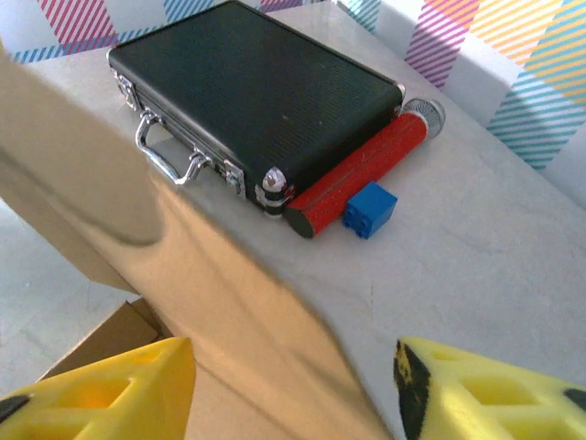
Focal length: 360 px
<question>Which of the spot at (335,63) and the spot at (387,289) is at the greater distance from the camera?</question>
<answer>Looks like the spot at (335,63).</answer>
<question>depth from camera for the spot at (170,178)
(Unit: centimetres)</question>
<answer>Depth: 38.5 centimeters.</answer>
<question>Compare the depth of the spot at (461,292) and the spot at (115,349); which is closer to the camera?</question>
<answer>The spot at (115,349) is nearer the lens.</answer>
<question>Depth to the spot at (182,121), please. (Unit: centimetres)</question>
<answer>Maybe 36.6 centimeters.</answer>
<question>What depth would a depth sensor at the camera report for the spot at (320,108)? (Unit: centimetres)</question>
<answer>The camera is 36.3 centimeters from the spot at (320,108).</answer>
<question>So how far is the spot at (335,63) from the spot at (387,289)? (Unit: centimetres)</question>
<answer>Looks like 25.9 centimeters.</answer>
